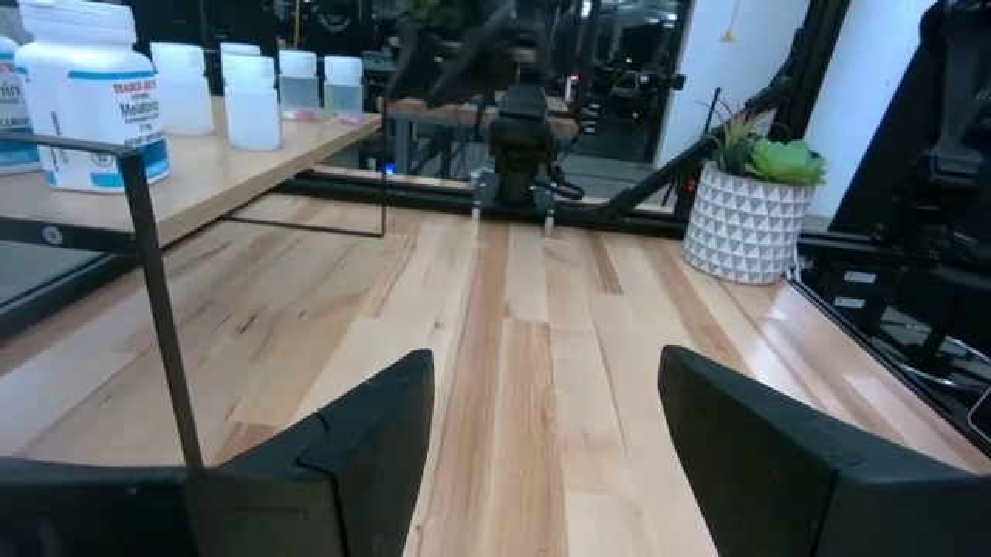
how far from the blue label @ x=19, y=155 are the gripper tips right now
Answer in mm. 296 millimeters.
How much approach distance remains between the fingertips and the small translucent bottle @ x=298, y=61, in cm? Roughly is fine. 37 centimeters.
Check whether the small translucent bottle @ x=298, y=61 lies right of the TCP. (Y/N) N.
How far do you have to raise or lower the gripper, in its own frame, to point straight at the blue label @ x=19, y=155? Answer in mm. Up 31 millimeters.
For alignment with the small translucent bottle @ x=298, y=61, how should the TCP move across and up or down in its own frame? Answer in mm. Left 186 millimeters; up 89 millimeters.
